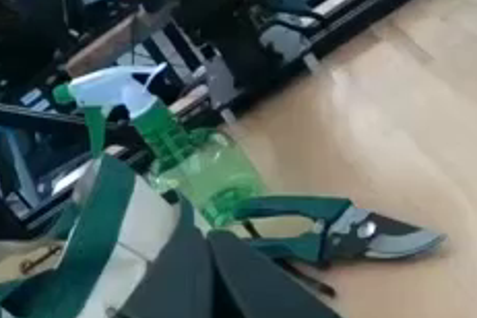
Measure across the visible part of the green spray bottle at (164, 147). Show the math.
Real size ~ 16.3 cm
Edges: (96, 72), (231, 220)
Size in the image = sqrt((231 - 96)**2 + (220 - 72)**2) = 200 px
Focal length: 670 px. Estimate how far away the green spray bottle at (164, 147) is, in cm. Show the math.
Depth = focal length * real size / size in the image = 670 * 16.3 / 200 = 54.6 cm
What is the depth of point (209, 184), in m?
0.55
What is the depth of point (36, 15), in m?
2.21
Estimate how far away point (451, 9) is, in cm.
61.8
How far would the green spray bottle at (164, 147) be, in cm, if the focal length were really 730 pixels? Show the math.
Depth = focal length * real size / size in the image = 730 * 16.3 / 200 = 59.5 cm
